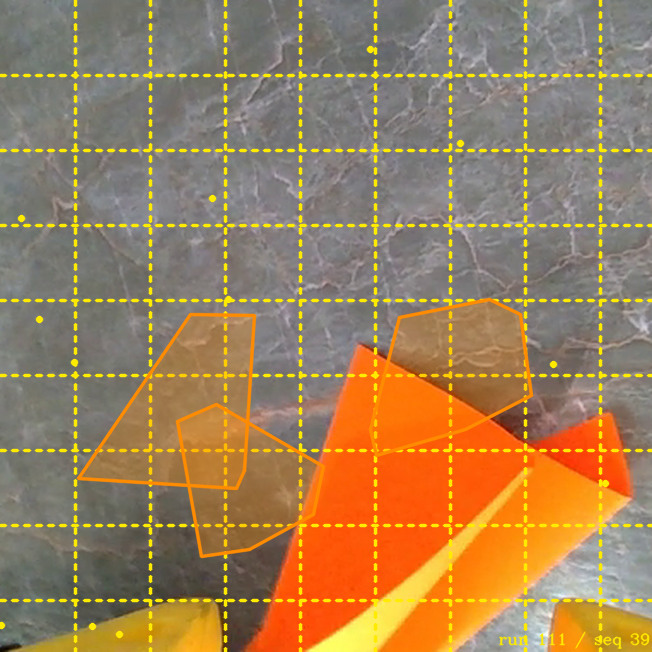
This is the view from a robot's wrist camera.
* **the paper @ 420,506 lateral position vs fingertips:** right by 9 millimeters
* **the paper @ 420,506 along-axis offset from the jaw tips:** 73 millimeters
